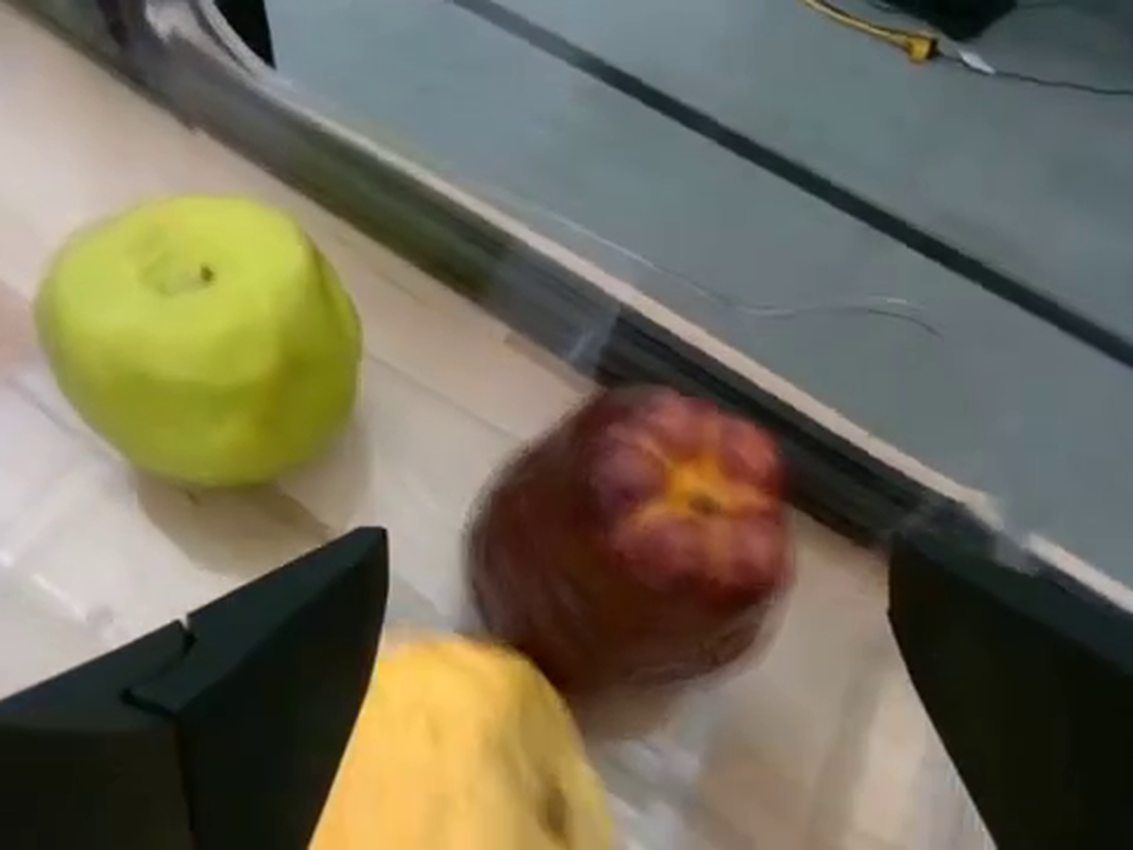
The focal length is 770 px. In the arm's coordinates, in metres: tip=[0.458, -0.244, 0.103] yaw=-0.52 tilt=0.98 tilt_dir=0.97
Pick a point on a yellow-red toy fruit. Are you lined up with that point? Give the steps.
Yellow-red toy fruit: at (636, 541)
Going straight down, the gripper lands at: (551, 746)
Error right in the image ≈ 0.007 m
Error up in the image ≈ 0.019 m
Image right, in the arm's axes = (cos(yaw), sin(yaw)) = (cos(-0.52), sin(-0.52)) = (0.868, -0.497)
Image up, in the arm's axes = (-sin(yaw), cos(yaw)) = (0.497, 0.868)
Move = error right · image right + error up · image up = 0.007 · (0.868, -0.497) + 0.019 · (0.497, 0.868) = (0.016, 0.013) m
New position = tip + move = (0.458, -0.244) + (0.016, 0.013) = (0.474, -0.231) m
Distance to move = √(0.016² + 0.013²) = 0.021 m
Lined up (within 0.02 m)? 0.021 ≥ 0.02, so no
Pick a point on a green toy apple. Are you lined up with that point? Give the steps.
Green toy apple: at (199, 338)
Going straight down, the gripper lands at: (551, 746)
Error right in the image ≈ -0.088 m
Error up in the image ≈ 0.068 m
Image right, in the arm's axes = (cos(yaw), sin(yaw)) = (cos(-0.52), sin(-0.52)) = (0.868, -0.497)
Image up, in the arm's axes = (-sin(yaw), cos(yaw)) = (0.497, 0.868)
Move = error right · image right + error up · image up = -0.088 · (0.868, -0.497) + 0.068 · (0.497, 0.868) = (-0.043, 0.103) m
New position = tip + move = (0.458, -0.244) + (-0.043, 0.103) = (0.415, -0.141) m
Distance to move = √((-0.043)² + 0.103²) = 0.112 m
Lined up (within 0.02 m)? 0.112 ≥ 0.02, so no
